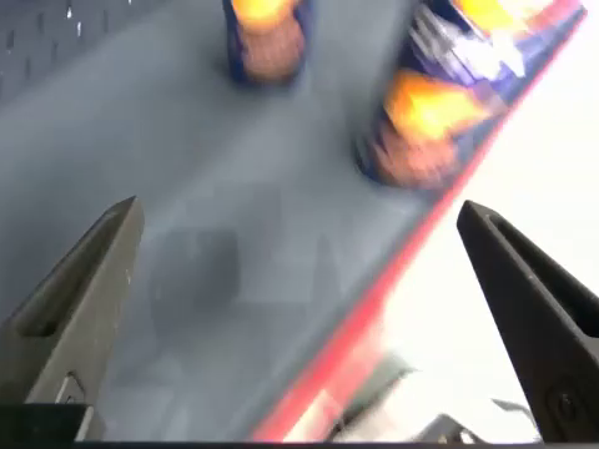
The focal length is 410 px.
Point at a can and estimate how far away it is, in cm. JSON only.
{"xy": [268, 24], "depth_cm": 27.1}
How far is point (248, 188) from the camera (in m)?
0.284
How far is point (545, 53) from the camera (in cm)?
35.1
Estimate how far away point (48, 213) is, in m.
0.272
